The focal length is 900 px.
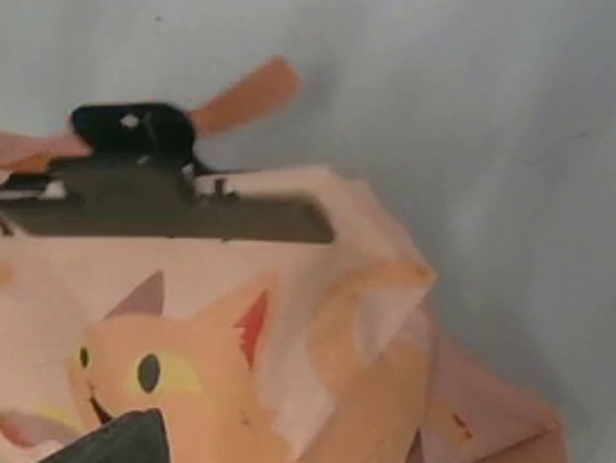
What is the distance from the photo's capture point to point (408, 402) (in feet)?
0.908

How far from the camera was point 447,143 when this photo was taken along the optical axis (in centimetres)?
39.7

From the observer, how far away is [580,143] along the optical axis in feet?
1.229

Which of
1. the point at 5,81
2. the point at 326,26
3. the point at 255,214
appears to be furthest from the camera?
the point at 5,81

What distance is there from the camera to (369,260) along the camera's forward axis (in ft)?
0.835

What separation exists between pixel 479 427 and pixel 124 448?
0.826ft

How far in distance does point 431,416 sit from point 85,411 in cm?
13.7

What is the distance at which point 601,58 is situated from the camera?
1.239 ft

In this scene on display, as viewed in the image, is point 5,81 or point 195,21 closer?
point 195,21

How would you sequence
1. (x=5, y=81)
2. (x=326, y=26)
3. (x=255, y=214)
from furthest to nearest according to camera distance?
(x=5, y=81), (x=326, y=26), (x=255, y=214)

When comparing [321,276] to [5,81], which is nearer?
[321,276]

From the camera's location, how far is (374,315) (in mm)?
258

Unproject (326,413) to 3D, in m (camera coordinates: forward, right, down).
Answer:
(0.272, 0.006, 0.056)

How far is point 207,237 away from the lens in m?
0.267

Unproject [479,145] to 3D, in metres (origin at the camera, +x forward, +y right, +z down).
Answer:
(0.391, 0.075, -0.037)

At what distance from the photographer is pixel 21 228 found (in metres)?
0.284

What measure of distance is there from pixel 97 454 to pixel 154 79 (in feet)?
1.166

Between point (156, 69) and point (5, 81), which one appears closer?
point (156, 69)

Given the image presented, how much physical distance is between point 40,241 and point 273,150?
0.162 meters

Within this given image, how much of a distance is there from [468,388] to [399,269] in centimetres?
13.0

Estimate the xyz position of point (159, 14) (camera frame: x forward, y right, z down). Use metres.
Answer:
(0.465, -0.071, -0.105)

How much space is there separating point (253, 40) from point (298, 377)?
218 millimetres

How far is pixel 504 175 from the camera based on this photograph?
0.385 meters
